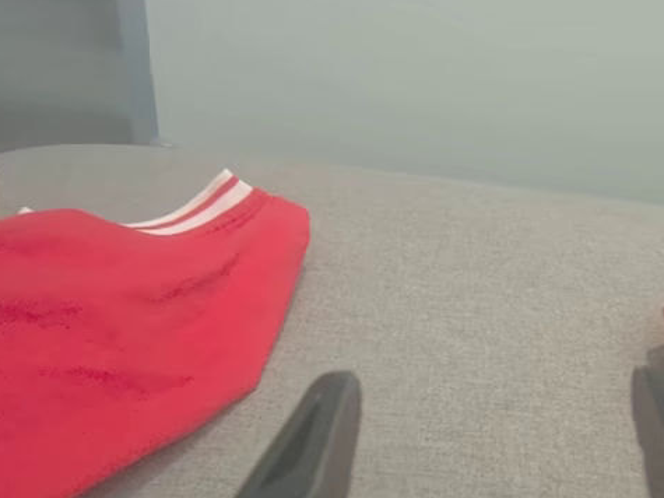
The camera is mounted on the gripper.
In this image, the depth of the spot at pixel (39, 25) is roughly 227.9 cm.
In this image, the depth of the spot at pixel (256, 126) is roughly 77.6 cm.
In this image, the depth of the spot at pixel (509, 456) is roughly 23.9 cm.
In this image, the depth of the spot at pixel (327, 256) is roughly 35.6 cm.
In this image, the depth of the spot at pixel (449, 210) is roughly 41.5 cm.
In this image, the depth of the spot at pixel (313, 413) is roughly 9.7 cm.
